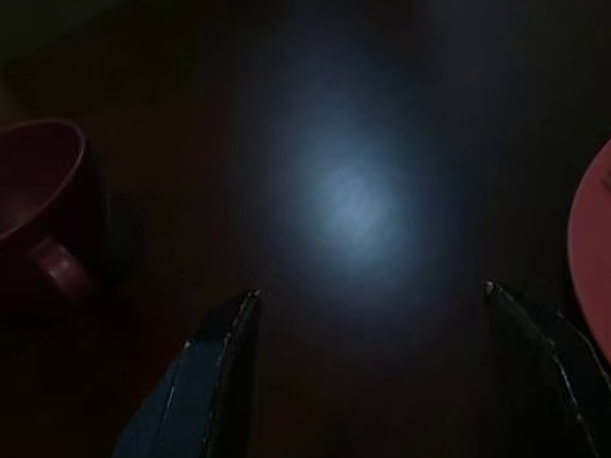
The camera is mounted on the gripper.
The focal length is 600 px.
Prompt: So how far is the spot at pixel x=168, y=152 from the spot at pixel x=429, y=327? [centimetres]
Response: Roughly 20.8 cm.

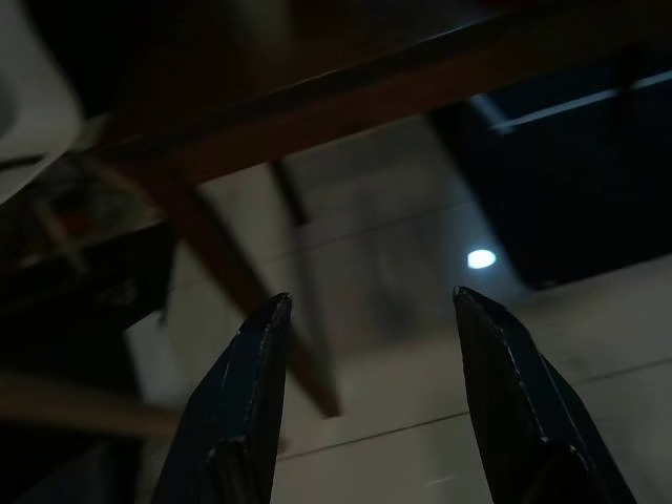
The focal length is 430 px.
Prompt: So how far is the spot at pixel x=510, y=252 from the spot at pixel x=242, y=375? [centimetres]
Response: Roughly 101.9 cm.

